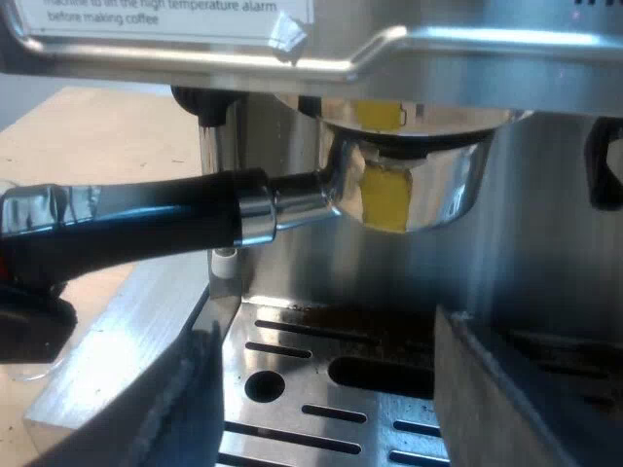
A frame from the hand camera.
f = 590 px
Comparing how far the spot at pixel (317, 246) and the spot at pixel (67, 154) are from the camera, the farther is the spot at pixel (67, 154).
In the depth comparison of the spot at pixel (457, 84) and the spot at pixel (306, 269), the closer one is the spot at pixel (457, 84).
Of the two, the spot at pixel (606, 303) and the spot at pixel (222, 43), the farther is the spot at pixel (606, 303).
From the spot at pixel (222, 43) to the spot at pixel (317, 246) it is 183mm.
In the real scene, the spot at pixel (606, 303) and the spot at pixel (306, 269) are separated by 153mm, point to point.
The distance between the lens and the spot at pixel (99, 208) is 184mm.
